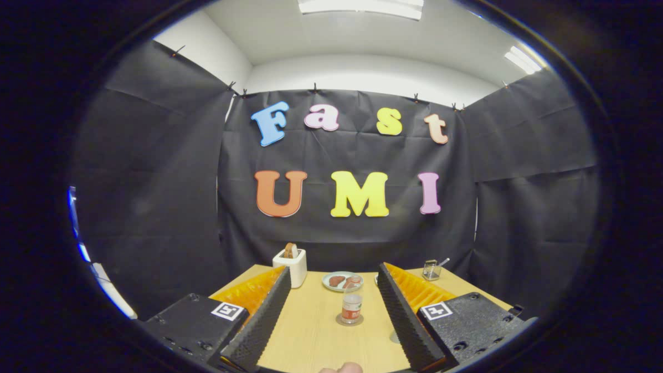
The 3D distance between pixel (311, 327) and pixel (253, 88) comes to 1820 millimetres.
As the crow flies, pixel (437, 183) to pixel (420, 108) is 693 millimetres.
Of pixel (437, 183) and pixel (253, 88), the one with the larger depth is pixel (253, 88).
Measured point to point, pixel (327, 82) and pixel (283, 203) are 1141 millimetres apart.
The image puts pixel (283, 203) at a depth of 1018 millimetres.
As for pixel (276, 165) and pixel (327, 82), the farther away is pixel (327, 82).
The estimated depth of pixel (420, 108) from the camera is 1176 millimetres.
